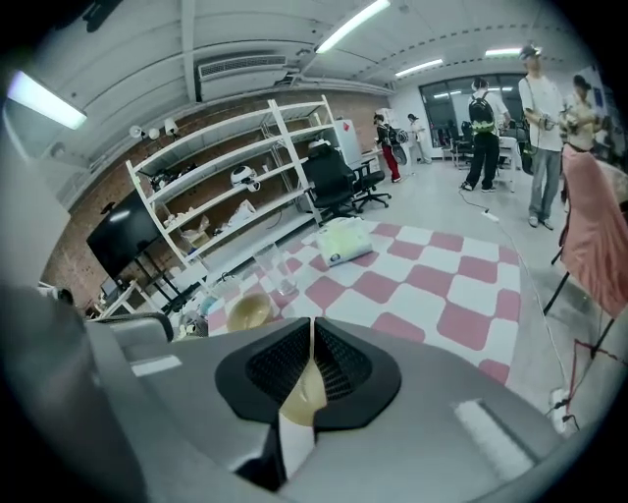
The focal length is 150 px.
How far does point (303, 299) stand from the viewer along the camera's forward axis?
332 mm

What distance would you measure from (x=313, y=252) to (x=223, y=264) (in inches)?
79.75

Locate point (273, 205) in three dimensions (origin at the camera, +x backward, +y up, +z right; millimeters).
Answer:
(-1964, 545, -574)

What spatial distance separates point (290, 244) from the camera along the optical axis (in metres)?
2.144

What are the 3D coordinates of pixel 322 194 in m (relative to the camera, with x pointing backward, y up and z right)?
(-2.046, 0.732, 0.106)

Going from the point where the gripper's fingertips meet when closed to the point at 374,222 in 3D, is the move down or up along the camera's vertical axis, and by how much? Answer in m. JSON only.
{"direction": "up", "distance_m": 0.133}

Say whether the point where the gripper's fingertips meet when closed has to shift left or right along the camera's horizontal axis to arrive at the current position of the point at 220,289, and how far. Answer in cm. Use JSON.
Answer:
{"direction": "left", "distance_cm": 74.9}

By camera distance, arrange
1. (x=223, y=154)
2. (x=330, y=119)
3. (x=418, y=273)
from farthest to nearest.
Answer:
(x=330, y=119) > (x=223, y=154) > (x=418, y=273)

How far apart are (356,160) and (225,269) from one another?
2.916 meters

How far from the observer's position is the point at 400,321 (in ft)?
0.684

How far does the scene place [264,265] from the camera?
0.316 metres

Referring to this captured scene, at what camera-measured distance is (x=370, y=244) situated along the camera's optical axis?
0.369m

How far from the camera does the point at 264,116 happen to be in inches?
64.91

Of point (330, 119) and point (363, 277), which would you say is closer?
point (363, 277)

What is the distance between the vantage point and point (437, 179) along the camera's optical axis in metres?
2.296

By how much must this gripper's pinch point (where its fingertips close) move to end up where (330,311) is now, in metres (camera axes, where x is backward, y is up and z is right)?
(-0.172, -0.080, 0.037)

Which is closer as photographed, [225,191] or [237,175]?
[237,175]

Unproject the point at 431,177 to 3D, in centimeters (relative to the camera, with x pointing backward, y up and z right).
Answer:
(-248.6, 143.2, 245.2)

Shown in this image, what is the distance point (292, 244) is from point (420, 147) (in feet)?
15.478

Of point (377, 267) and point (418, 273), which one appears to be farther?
point (377, 267)

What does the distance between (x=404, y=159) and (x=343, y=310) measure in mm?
3642

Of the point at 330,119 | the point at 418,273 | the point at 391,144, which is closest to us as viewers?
the point at 418,273

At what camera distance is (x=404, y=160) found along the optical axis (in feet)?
8.774

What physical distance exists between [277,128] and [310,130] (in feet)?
2.266

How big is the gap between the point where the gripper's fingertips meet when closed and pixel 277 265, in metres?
0.229

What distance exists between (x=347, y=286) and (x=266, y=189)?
247.5cm

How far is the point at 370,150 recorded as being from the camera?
11.163ft
